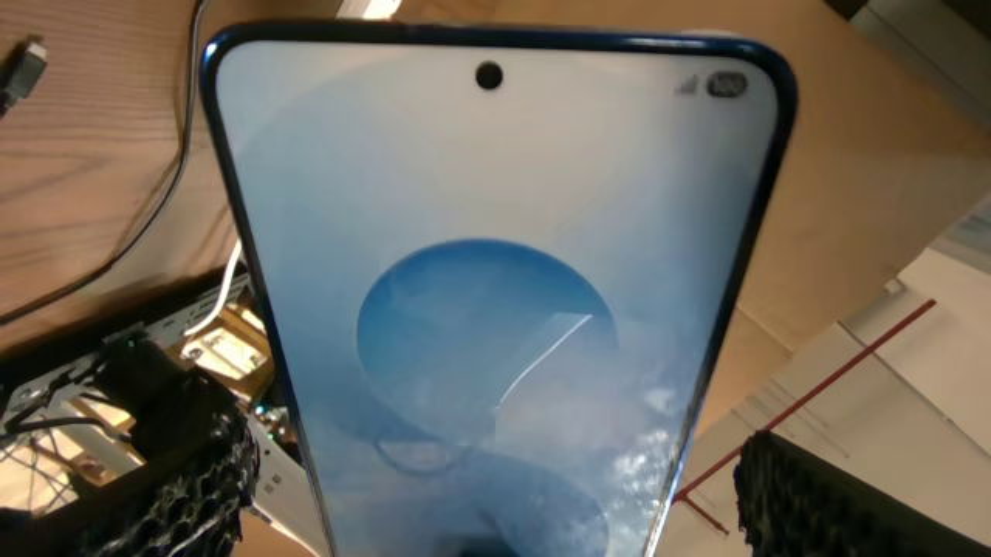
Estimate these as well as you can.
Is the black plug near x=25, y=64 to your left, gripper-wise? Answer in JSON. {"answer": true}
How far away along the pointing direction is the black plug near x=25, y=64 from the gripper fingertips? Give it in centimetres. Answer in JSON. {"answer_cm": 20.9}
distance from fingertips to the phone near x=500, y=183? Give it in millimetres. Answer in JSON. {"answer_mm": 53}
